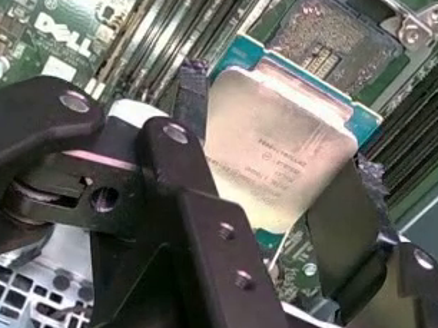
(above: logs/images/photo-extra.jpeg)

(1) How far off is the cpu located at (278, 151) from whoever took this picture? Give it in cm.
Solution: 14.9 cm.
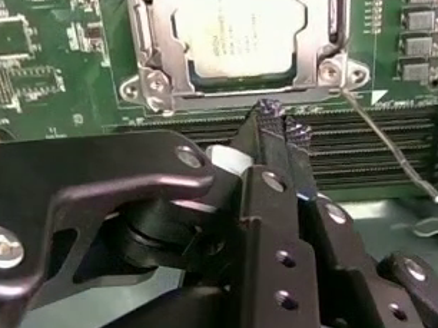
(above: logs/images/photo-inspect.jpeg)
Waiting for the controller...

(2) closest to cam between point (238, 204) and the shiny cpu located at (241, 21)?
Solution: Point (238, 204).
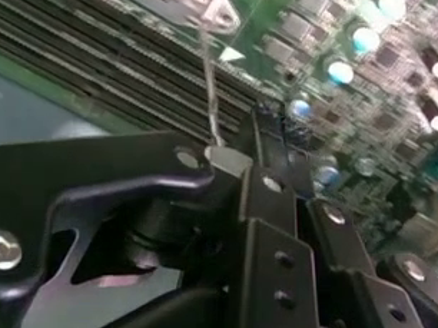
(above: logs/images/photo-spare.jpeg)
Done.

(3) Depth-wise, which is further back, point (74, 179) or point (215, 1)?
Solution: Point (215, 1).
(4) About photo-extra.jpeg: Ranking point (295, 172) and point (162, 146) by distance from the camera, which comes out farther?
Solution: Point (295, 172).
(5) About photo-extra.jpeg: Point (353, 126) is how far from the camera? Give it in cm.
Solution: 14.9 cm.
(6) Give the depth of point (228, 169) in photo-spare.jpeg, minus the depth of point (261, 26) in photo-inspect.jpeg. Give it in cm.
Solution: -9.1 cm.
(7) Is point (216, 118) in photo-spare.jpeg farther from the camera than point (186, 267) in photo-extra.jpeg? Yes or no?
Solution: Yes.
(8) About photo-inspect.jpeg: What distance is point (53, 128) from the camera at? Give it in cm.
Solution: 24.9 cm.
